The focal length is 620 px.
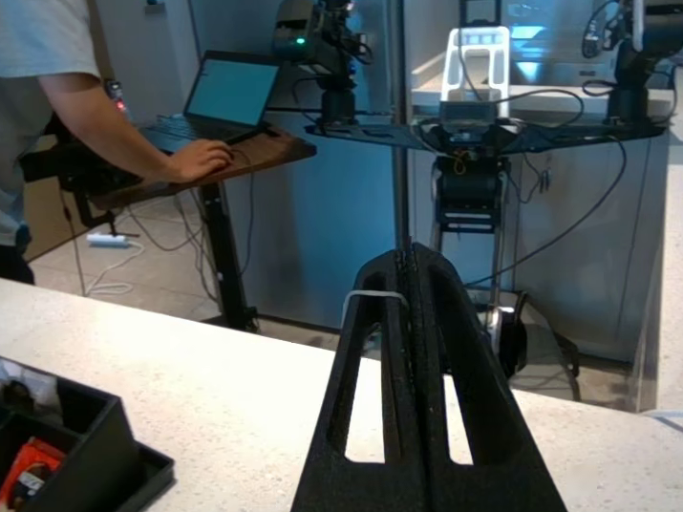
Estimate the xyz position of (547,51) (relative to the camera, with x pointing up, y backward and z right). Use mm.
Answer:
(599, -1820, 604)

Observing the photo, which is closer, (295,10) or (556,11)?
(295,10)

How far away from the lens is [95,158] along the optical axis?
1307 millimetres

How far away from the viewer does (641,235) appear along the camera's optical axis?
4.783 feet

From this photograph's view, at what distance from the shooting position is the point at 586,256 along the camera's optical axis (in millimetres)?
1524

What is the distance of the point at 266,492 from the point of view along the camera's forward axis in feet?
1.647

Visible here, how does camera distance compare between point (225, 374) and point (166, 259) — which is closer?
point (225, 374)

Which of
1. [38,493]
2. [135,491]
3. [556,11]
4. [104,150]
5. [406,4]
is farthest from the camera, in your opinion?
[556,11]

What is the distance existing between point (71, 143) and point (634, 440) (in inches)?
46.72

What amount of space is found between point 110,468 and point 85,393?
6.3 cm

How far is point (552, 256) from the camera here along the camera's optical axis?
5.094 ft

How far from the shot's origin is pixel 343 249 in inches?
71.94

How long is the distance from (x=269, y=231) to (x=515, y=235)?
750 millimetres

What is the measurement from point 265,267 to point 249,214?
18.6cm

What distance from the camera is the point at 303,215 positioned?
182.8cm

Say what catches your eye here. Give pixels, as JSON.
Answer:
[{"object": "pale thread", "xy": [385, 295]}]

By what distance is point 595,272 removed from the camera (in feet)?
5.039

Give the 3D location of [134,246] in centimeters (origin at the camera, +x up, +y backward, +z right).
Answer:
(3.8, -273.5, -91.2)
